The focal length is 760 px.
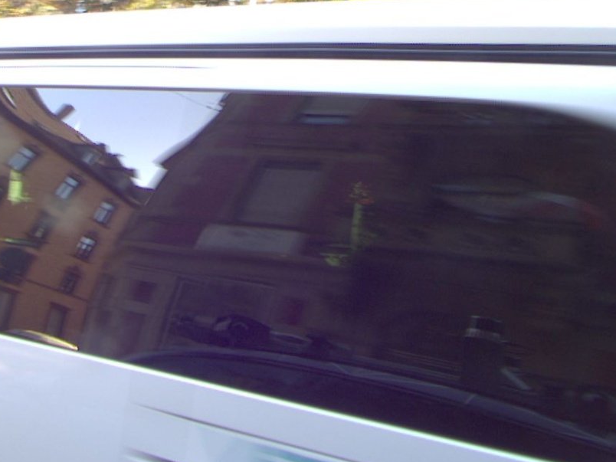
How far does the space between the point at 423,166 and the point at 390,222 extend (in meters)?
0.10

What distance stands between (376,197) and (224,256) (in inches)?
11.4

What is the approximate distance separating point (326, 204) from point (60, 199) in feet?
1.89

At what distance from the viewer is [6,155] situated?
63.7 inches

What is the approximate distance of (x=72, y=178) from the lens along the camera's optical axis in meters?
1.53

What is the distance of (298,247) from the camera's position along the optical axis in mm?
1324

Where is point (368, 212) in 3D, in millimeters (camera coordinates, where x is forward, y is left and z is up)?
(1303, -93, 30)

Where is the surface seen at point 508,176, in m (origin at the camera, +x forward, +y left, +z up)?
(1.26, -0.30, 0.08)

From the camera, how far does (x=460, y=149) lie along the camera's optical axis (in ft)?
4.26

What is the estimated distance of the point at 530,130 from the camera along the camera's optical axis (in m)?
1.32

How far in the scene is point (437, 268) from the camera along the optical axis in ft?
4.16

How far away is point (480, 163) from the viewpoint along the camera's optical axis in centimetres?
136

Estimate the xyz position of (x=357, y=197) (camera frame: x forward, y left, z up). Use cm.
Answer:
(141, -8, 6)

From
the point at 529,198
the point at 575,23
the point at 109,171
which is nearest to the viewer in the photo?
the point at 575,23

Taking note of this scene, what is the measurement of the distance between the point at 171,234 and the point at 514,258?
0.66 metres

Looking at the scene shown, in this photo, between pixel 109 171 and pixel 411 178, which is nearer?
pixel 411 178

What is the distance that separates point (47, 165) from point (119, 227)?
13.6 inches

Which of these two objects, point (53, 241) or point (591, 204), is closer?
point (591, 204)

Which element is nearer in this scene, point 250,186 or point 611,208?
point 611,208

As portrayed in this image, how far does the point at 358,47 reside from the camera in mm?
1212

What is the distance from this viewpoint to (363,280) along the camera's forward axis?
4.87 feet

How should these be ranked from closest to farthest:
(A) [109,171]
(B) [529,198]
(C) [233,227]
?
(B) [529,198]
(C) [233,227]
(A) [109,171]

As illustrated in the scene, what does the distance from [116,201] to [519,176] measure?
0.73 metres
